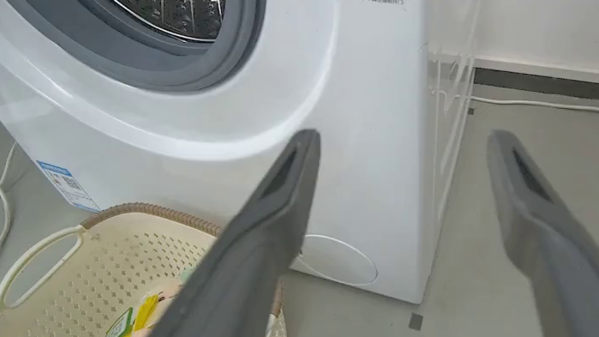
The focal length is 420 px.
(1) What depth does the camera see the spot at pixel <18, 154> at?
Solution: approx. 39.1in
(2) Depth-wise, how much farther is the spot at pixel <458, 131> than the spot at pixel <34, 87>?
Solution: approx. 3.9in
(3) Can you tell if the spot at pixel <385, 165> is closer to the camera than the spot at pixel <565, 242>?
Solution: nope
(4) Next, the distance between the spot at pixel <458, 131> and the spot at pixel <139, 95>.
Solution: approx. 18.4in
